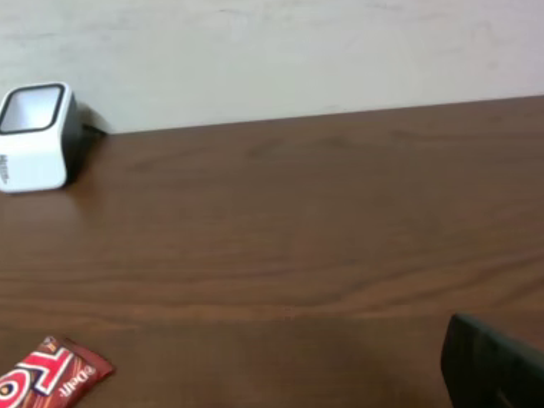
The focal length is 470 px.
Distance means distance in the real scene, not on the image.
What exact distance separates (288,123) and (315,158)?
3.70 inches

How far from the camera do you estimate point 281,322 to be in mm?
318

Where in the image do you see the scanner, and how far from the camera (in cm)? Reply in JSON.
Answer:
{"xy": [29, 136], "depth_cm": 44.3}

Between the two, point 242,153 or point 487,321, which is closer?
point 487,321

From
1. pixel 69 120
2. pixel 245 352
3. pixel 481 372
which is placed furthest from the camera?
pixel 69 120

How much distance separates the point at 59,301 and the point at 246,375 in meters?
0.160

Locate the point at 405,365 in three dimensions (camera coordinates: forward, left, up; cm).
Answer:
(28.9, -7.7, -9.5)

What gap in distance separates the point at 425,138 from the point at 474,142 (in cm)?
4.6

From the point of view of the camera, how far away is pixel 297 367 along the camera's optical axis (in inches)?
11.36

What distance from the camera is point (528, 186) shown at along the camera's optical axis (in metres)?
0.437

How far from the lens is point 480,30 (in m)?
0.545

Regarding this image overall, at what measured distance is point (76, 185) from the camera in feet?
1.581

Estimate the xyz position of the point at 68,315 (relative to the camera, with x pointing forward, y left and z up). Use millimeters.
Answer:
(326, 150, -83)

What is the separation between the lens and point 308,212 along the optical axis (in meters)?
0.420

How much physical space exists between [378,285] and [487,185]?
0.551 feet

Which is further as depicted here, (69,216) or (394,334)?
(69,216)

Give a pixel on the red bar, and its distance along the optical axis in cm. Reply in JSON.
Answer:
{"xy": [25, 397], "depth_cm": 24.5}

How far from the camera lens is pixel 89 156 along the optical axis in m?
0.536

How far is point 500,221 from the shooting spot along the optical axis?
398 millimetres
